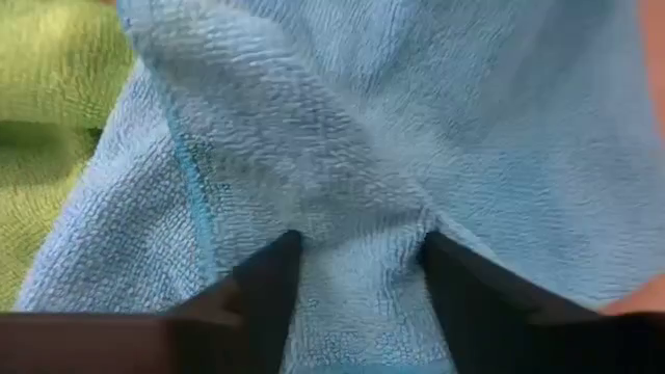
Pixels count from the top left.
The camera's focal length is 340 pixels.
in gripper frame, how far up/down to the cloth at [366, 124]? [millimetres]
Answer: 38 millimetres up.
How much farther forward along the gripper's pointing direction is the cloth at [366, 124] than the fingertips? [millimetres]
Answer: About 12 millimetres.
